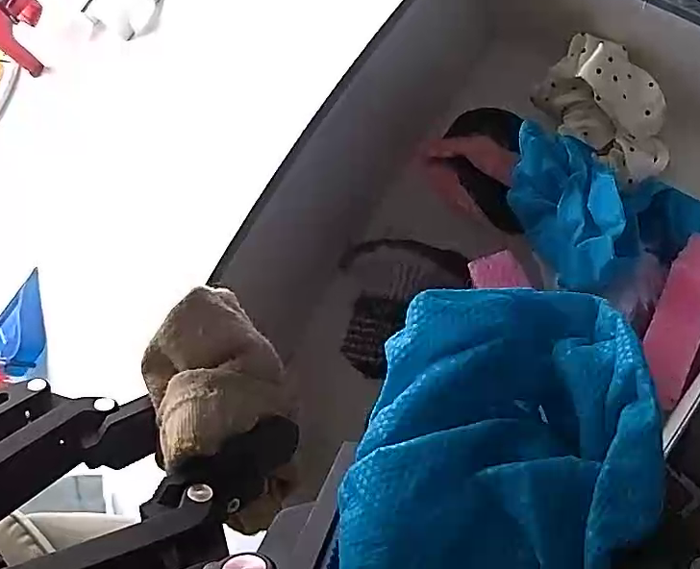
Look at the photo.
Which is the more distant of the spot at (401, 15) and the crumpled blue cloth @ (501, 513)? My answer is the spot at (401, 15).
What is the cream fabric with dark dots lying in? It is lying in the grey bin.
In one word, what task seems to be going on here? Sorting
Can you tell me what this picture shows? A black robotic gripper is by a grey bin holding blue, pink, dark and dotted cloth-like items, with a bunched brown fabric item at the gripper.
